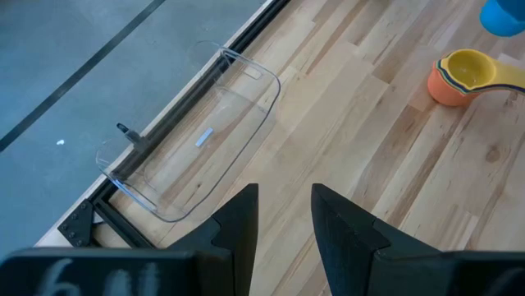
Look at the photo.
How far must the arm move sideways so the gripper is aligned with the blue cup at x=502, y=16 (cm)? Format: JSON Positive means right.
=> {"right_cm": 30.8}
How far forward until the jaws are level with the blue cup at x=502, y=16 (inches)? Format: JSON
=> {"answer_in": 11.7}
